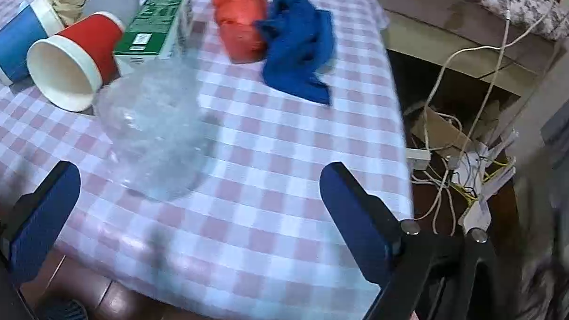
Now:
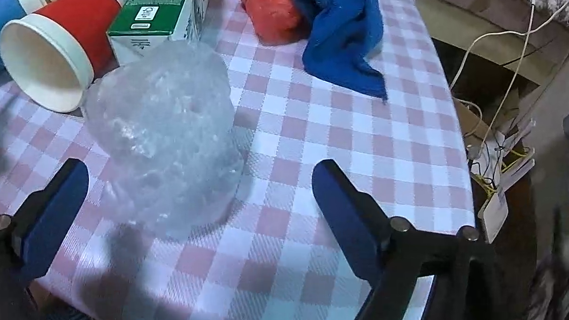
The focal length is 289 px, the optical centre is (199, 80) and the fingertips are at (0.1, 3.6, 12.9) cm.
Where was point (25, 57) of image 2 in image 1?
[47, 68]
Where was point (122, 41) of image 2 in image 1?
[123, 58]
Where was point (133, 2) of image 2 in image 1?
[132, 29]
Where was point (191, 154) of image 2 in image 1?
[168, 134]
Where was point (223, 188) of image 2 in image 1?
[192, 162]
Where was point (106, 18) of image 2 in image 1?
[111, 40]
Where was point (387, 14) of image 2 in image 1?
[346, 36]
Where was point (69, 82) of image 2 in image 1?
[82, 89]
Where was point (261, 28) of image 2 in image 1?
[231, 50]
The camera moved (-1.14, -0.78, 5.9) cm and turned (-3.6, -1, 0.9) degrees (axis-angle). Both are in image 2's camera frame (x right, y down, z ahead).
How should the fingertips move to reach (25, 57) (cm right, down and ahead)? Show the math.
In image 1: (47, 68)
Lens distortion: too large to triangulate
Estimated depth ~ 16.5 cm
Right of the camera ~ -11.5 cm
Down from the camera ~ -1.6 cm
From the fingertips = (right, down, depth) - fingertips = (-11.5, -1.6, 16.5) - (0.1, 3.6, 12.9) = (-11.6, -5.2, 3.6) cm
Between the fingers? no
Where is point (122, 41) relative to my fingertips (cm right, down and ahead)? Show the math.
In image 1: (123, 58)
Lens distortion: small
Corrected for the turn = (123, 58) rotated by (3.6, 1, -0.9) degrees = (127, 41)
Parallax in x = 127 - 122 = 5 px, too small to triangulate
Estimated depth ~ 14.9 cm
Right of the camera ~ -4.1 cm
Down from the camera ~ -2.1 cm
From the fingertips = (right, down, depth) - fingertips = (-4.1, -2.1, 14.9) - (0.1, 3.6, 12.9) = (-4.2, -5.7, 2.0) cm
Between the fingers? no
